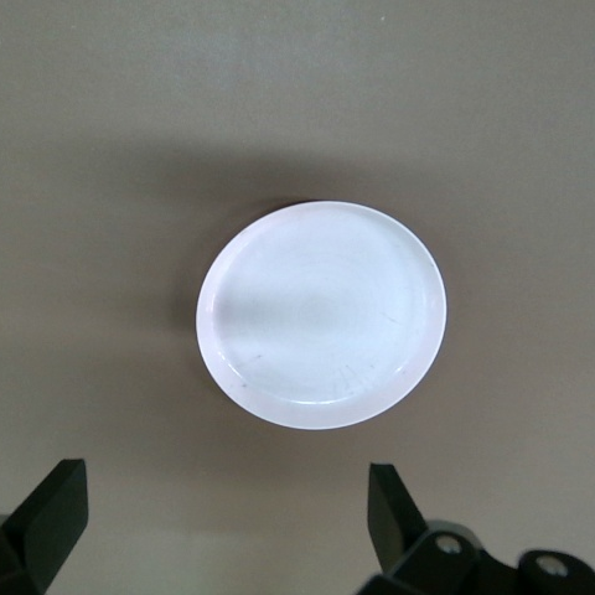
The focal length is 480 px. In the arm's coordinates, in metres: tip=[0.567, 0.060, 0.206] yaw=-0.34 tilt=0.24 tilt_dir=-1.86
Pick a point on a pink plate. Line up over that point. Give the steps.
Pink plate: pixel (322, 316)
Spot straight below the gripper: (242, 284)
Error right in the picture ≈ 0.061 m
Error up in the picture ≈ -0.028 m
Picture right, in the arm's axes = (cos(yaw), sin(yaw)) = (cos(-0.34), sin(-0.34)) = (0.943, -0.333)
Picture up, in the arm's axes = (-sin(yaw), cos(yaw)) = (0.333, 0.943)
Move = error right * picture right + error up * picture up = 0.061 * (0.943, -0.333) + (-0.028) * (0.333, 0.943) = (0.048, -0.047) m
Target = tip + move = (0.567, 0.060) + (0.048, -0.047) = (0.615, 0.013) m
Length of the move = sqrt(0.048^2 + (-0.047)^2) = 0.067 m
Lined up before the move (within 0.02 m)? 0.067 >= 0.02, so no
